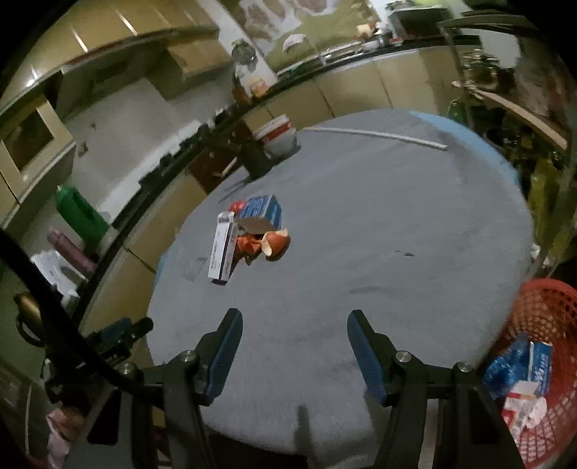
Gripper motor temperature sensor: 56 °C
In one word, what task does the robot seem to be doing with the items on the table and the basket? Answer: sorting
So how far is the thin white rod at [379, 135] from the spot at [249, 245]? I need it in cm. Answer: 38.0 cm
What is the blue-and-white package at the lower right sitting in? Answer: a red basket
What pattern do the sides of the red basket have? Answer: a grid of small holes
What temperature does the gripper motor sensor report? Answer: 56 °C
